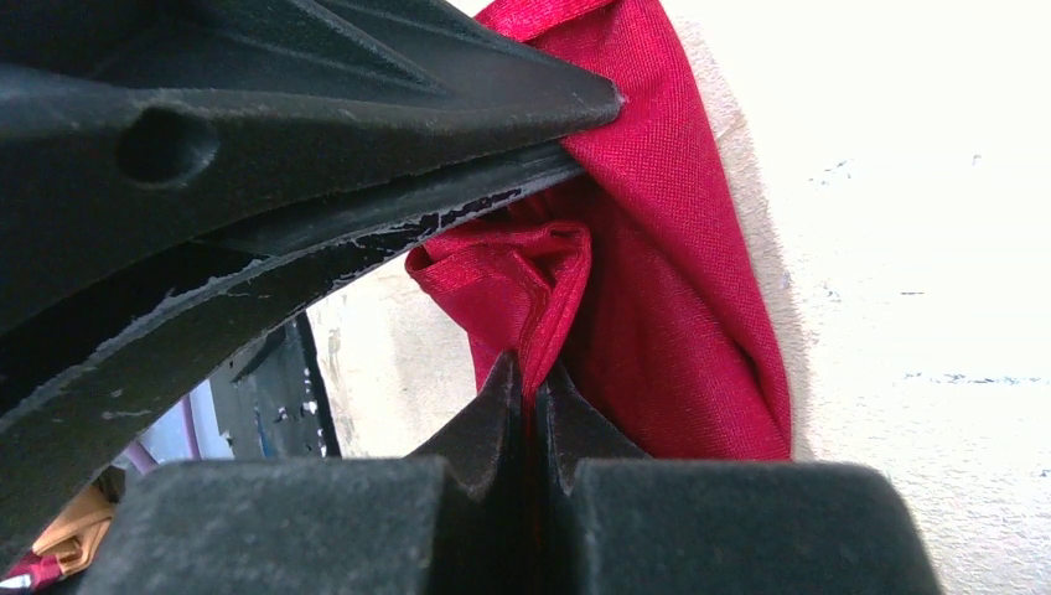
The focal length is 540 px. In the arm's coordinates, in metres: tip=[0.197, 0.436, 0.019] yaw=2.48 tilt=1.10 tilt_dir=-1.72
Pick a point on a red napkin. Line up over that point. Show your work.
Red napkin: pixel (600, 278)
Spot straight below the gripper: (551, 358)
Error right in the image ≈ 0.031 m
Error up in the image ≈ 0.022 m
Image right, in the arm's axes = (cos(yaw), sin(yaw)) = (cos(2.48), sin(2.48)) = (-0.789, 0.614)
Image up, in the arm's axes = (-sin(yaw), cos(yaw)) = (-0.614, -0.789)
Move = error right · image right + error up · image up = 0.031 · (-0.789, 0.614) + 0.022 · (-0.614, -0.789) = (-0.038, 0.002) m
New position = tip + move = (0.197, 0.436) + (-0.038, 0.002) = (0.159, 0.438) m
Length of the move = √((-0.038)² + 0.002²) = 0.038 m
Already lined up (within 0.02 m)? 0.038 ≥ 0.02, so no
